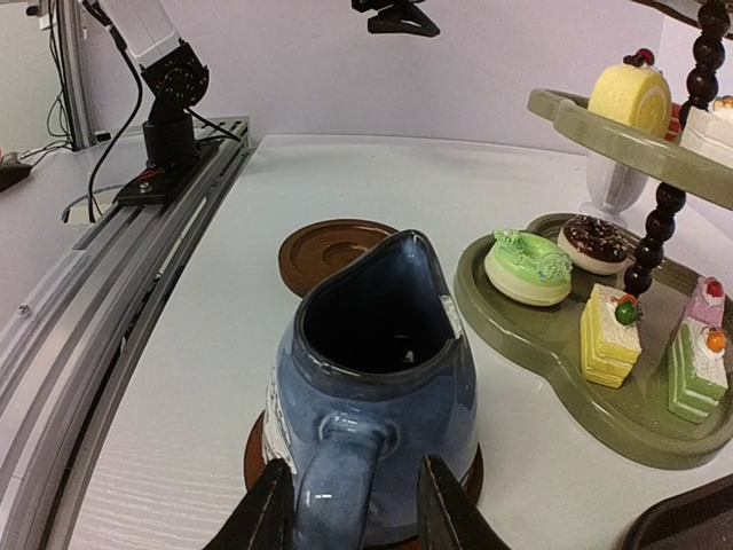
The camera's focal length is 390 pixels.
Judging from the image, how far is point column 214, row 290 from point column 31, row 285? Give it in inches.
6.7 inches

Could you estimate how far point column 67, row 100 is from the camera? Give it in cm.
50.9 centimeters

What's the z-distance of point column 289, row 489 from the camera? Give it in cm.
8.9 centimeters

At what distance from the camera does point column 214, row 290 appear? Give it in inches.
10.9 inches

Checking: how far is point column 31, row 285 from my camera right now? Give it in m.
0.251 meters

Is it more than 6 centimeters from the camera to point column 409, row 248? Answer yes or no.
yes

